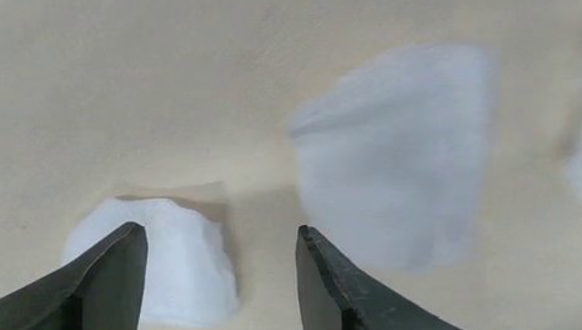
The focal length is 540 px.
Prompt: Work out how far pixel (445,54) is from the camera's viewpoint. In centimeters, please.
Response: Around 17.0 cm.

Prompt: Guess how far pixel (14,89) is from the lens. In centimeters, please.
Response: Around 17.4 cm.

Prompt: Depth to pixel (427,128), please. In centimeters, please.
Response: The camera is 18.0 cm from pixel (427,128).

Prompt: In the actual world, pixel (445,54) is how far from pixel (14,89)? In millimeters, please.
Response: About 140 mm apart.

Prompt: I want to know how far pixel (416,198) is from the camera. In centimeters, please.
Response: It's about 19.1 cm away.

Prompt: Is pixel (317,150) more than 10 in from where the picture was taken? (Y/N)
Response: N

